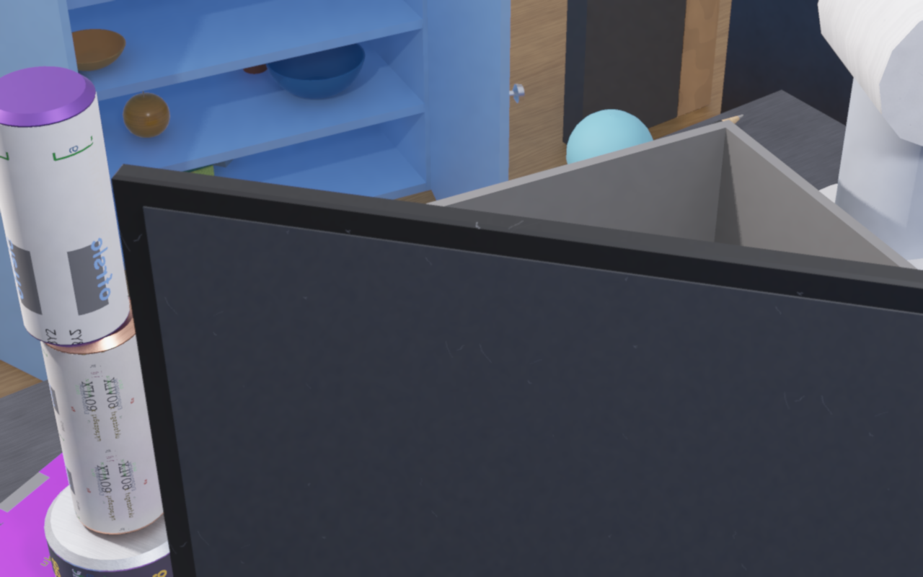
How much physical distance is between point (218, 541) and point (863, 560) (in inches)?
8.24

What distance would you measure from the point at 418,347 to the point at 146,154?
7.505 feet

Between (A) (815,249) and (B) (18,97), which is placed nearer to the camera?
(B) (18,97)

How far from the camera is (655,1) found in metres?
2.94

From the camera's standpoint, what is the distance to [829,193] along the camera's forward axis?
1226mm

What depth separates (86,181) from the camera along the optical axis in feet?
2.52

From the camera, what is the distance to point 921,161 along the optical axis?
1107 mm

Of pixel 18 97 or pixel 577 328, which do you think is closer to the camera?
pixel 577 328

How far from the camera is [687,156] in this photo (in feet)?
3.73

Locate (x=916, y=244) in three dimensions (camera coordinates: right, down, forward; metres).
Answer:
(0.319, -0.031, 1.148)

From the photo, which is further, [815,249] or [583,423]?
[815,249]

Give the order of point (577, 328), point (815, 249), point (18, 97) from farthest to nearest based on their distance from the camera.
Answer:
point (815, 249), point (18, 97), point (577, 328)

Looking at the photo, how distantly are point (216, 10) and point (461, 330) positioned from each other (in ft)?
7.80

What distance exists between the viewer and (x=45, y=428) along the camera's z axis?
106.8 cm

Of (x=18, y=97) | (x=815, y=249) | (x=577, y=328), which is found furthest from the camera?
(x=815, y=249)

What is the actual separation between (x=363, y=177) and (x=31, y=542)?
2.02 metres

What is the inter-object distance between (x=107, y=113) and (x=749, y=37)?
3.572 feet

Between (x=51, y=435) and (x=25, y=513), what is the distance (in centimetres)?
10.4

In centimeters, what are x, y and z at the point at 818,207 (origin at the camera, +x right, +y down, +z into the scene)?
(23.2, -5.3, 106.3)

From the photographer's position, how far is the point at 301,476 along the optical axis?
517 millimetres

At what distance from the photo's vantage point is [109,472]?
2.850ft

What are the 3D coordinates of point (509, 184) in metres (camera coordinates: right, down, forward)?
(0.032, -0.069, 1.081)

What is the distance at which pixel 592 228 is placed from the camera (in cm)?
44.3
